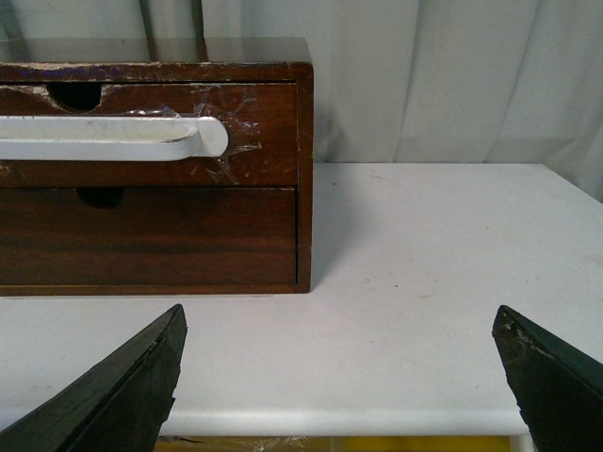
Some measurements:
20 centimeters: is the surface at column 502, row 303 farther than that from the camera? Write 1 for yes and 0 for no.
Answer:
1
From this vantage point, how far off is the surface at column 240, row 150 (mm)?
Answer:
292 millimeters
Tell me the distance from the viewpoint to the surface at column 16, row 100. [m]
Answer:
0.272 meters
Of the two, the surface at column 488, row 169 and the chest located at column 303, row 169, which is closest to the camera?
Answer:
the chest located at column 303, row 169
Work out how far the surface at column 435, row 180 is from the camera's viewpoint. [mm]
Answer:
622 millimeters
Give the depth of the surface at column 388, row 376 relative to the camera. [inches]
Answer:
11.6 inches
